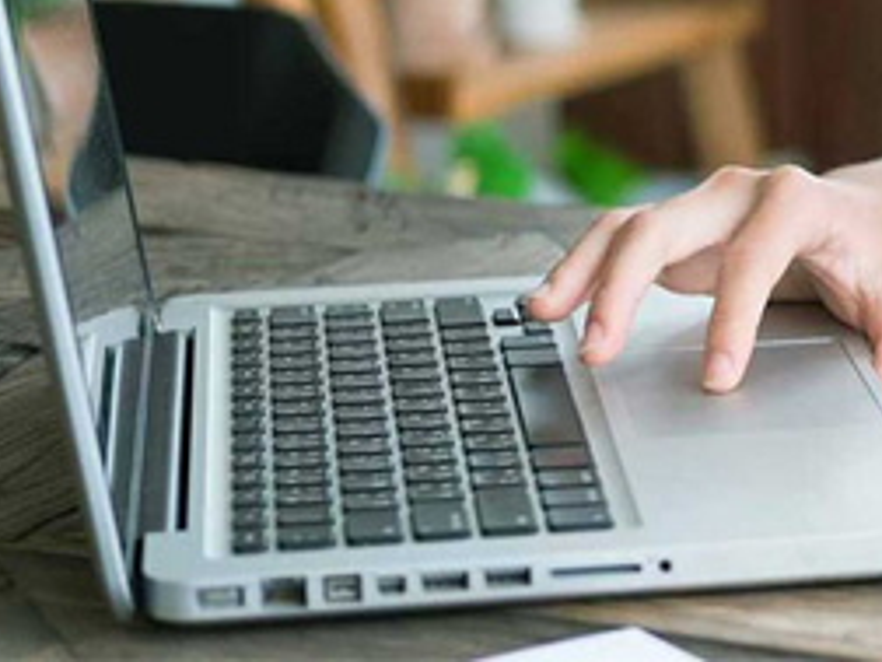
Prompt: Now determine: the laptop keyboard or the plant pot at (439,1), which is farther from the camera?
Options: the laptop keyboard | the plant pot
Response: the plant pot

